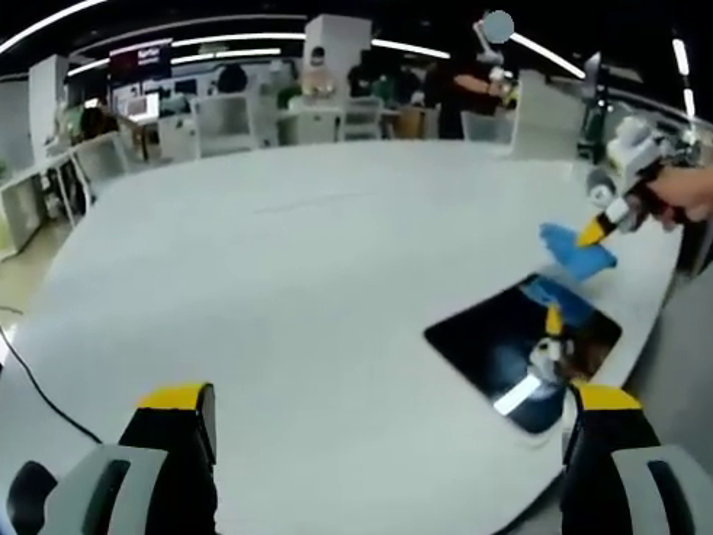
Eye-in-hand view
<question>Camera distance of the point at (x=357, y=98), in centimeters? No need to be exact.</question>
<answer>The depth is 300 cm.</answer>
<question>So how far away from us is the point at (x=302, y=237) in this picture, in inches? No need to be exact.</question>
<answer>Its depth is about 19 in.</answer>
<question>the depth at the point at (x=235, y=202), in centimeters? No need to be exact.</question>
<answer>60 cm.</answer>
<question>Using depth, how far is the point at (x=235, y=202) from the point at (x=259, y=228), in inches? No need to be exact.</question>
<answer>~6 in</answer>
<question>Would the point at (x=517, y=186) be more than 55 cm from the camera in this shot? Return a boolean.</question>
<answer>true</answer>
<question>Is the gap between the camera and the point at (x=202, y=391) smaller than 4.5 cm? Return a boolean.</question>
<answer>false</answer>
